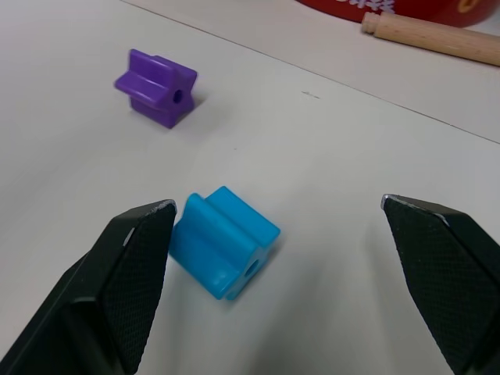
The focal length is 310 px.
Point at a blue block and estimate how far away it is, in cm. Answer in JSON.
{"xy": [221, 241], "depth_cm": 9.7}
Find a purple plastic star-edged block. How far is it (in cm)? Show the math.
Pixel: (158, 85)
Endpoints: (126, 72), (194, 105)
Size in pixels = sqrt((194 - 126)^2 + (105 - 72)^2) = 76 px
True size: about 3.8 cm
Distance from the camera = focal length * true size / size in pixels = 310 * 3.8 / 76 = 15.5 cm
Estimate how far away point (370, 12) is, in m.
0.241
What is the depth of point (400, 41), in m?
0.233
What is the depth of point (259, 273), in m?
0.116
